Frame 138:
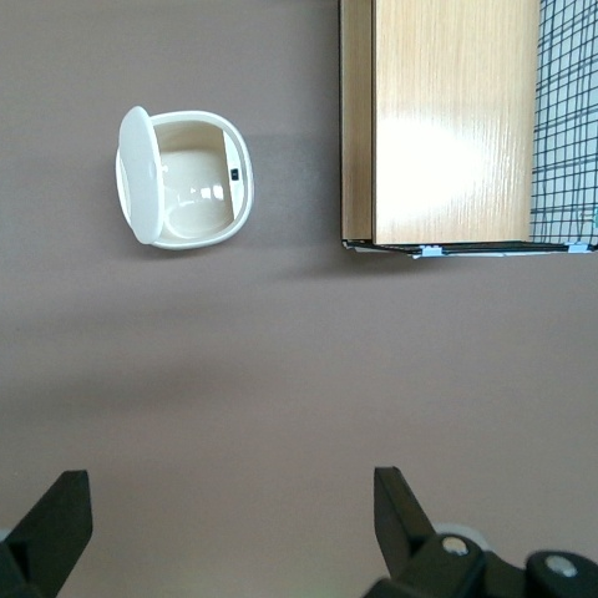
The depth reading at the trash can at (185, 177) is 592mm.
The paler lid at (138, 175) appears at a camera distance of 451mm.
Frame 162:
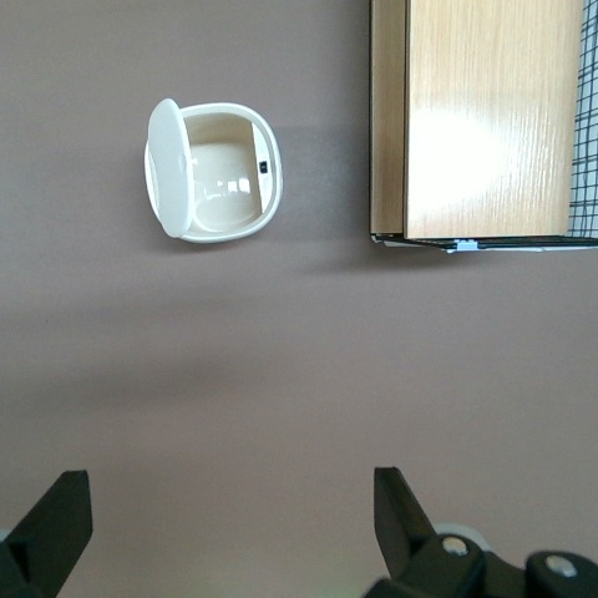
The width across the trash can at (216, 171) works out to 135mm.
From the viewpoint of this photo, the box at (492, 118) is 434mm away.
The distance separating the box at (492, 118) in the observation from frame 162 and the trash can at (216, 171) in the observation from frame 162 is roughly 310mm.
